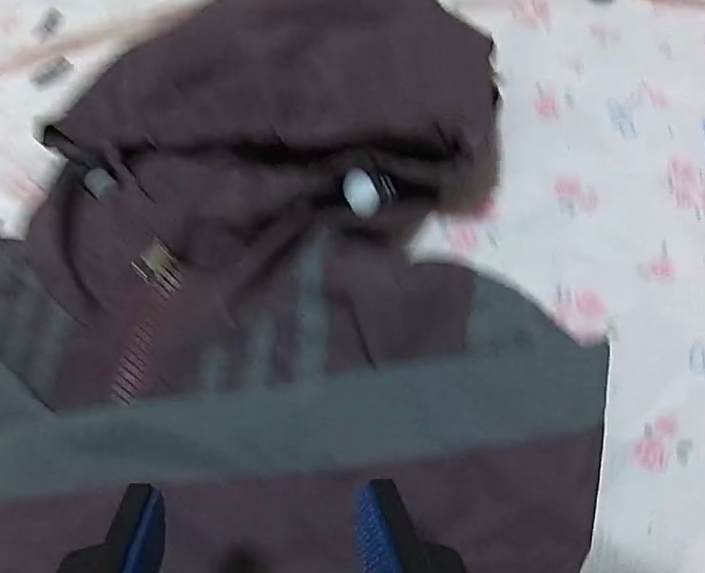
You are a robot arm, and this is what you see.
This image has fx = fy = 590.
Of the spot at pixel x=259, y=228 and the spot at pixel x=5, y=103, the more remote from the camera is the spot at pixel x=5, y=103.
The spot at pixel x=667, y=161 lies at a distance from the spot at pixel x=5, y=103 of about 0.424 m.
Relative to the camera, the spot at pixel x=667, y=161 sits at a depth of 0.232 m.
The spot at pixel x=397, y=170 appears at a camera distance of 0.222 m.
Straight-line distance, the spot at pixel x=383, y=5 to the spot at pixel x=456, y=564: 0.263 m.
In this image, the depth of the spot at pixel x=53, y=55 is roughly 0.388 m.
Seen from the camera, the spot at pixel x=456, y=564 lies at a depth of 0.088 m.
